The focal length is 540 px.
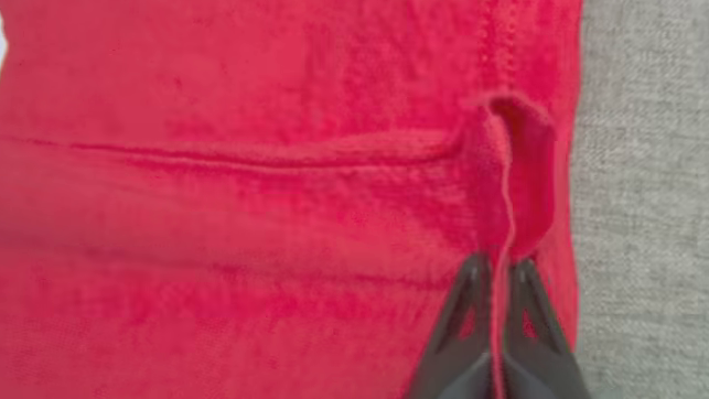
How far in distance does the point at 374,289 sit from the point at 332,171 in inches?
1.03

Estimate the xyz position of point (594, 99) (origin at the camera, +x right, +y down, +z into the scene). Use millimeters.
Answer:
(49, -21, 106)

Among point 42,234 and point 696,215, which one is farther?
point 42,234

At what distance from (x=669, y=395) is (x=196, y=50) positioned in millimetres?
127

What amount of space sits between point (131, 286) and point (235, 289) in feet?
0.08

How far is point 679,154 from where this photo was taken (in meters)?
0.10

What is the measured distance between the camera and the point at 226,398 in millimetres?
115

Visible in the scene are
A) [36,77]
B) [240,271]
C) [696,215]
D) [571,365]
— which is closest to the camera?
[571,365]

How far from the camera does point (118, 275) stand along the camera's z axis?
0.13 meters

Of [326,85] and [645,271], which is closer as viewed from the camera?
[645,271]

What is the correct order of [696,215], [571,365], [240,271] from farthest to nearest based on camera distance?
[240,271]
[696,215]
[571,365]

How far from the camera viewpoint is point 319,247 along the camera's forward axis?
0.11 metres

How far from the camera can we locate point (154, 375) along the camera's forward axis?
0.399ft

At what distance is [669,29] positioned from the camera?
105 millimetres

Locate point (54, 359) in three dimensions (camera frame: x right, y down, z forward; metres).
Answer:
(-0.064, 0.035, 0.131)

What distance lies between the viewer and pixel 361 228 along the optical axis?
0.11 metres

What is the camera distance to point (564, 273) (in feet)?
0.32

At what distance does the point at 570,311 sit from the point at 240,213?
70 mm

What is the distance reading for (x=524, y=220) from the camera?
97 mm

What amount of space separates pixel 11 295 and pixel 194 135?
2.18 inches

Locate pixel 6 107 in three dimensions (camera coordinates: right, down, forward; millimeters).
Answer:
(-84, -22, 153)

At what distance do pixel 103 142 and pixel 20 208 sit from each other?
23mm
